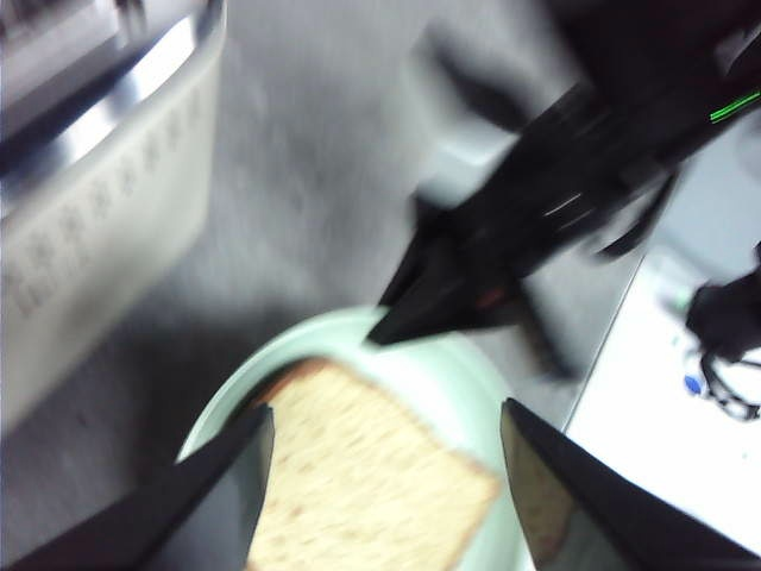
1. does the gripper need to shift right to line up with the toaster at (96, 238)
no
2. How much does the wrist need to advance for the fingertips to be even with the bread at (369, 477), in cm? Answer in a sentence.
The approach depth from the fingertips to the bread at (369, 477) is about 8.9 centimetres.
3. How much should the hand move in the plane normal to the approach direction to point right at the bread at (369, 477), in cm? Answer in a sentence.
In the tool frame, pointing the fingers straight at the bread at (369, 477) calls for a shift of 1.0 centimetres to the left and 9.2 centimetres down.
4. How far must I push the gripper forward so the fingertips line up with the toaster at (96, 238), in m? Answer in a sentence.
Along where the gripper points, the separation between its tips and the toaster at (96, 238) is 0.103 metres.
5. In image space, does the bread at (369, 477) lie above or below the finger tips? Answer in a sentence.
The bread at (369, 477) appears below the finger tips in the camera image.
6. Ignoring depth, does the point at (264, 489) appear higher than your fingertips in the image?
No.
